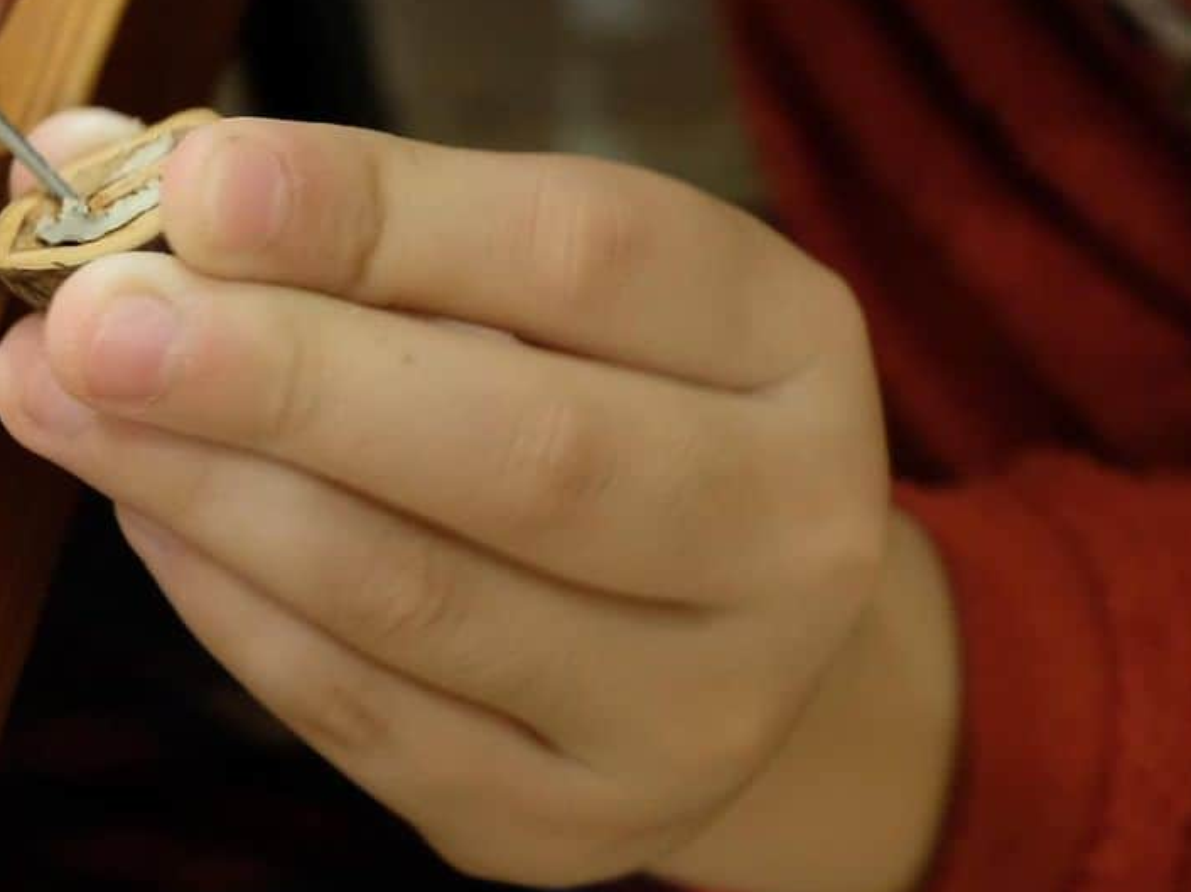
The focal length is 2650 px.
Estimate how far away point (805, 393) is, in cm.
25.9
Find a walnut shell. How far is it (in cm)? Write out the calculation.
Position in the image: (107, 203)
Edges: (2, 280), (215, 113)
Size in pixels = √((215 - 2)² + (280 - 113)²) = 271 px
Physical size ≈ 2.4 cm
Distance from the camera = focal length × physical size / size in pixels = 2650 × 2.4 / 271 = 23.5 cm
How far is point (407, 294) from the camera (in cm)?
23.0
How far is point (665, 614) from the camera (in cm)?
25.9
